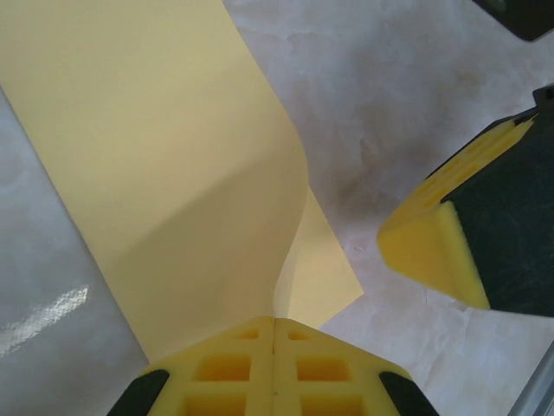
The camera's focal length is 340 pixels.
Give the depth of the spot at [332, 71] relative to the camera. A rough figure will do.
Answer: It's about 0.18 meters away.
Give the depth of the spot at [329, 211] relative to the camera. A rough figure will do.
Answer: It's about 0.17 meters away.
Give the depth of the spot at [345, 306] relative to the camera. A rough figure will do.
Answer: It's about 0.16 meters away.
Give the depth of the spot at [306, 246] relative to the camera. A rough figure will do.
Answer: It's about 0.16 meters away.
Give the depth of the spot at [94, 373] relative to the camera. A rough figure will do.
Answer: It's about 0.12 meters away.
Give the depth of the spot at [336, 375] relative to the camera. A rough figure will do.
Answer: It's about 0.07 meters away.
